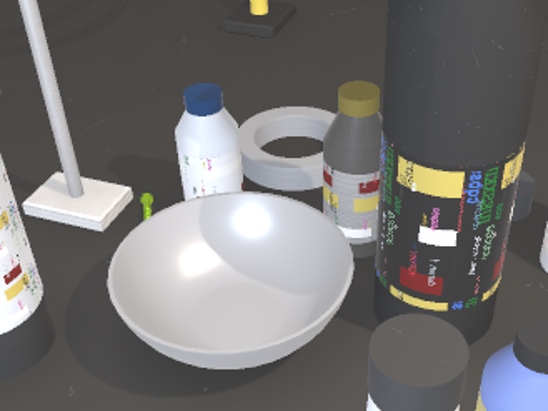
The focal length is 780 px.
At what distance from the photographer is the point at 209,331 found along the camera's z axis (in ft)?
1.82

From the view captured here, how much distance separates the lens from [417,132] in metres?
0.44

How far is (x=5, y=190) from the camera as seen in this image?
1.587ft

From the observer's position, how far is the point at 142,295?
0.56 metres

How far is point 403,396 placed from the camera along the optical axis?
223mm

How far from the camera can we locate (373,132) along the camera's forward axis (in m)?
0.56
